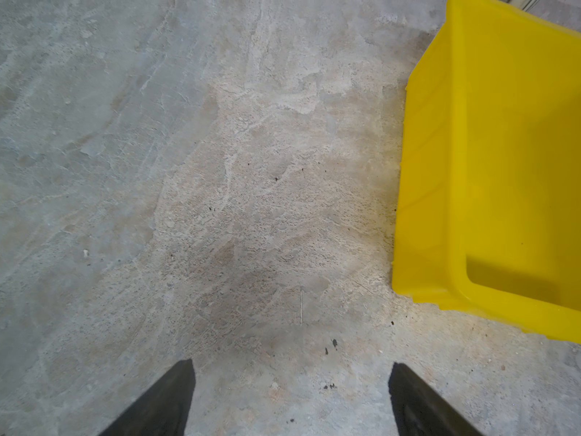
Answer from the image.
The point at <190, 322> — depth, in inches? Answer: 6.6 inches
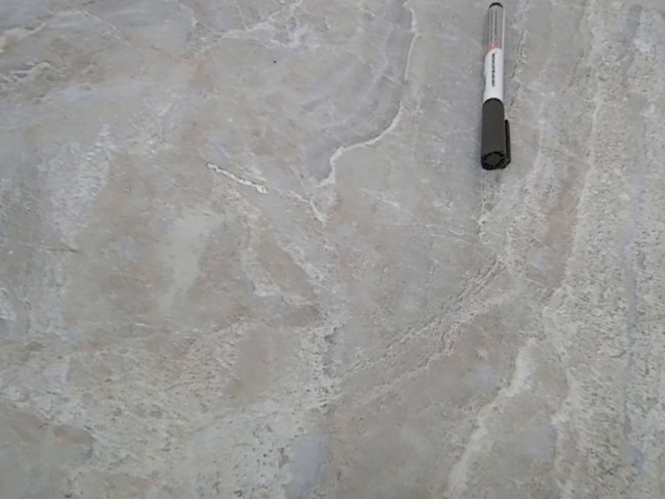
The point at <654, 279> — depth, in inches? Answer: 9.6 inches
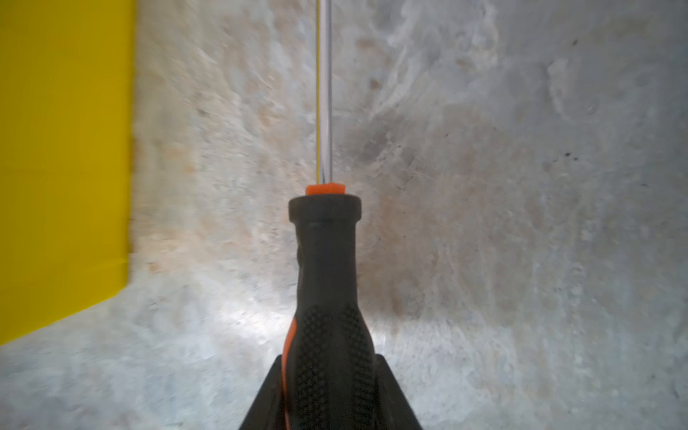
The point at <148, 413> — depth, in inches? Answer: 6.3 inches
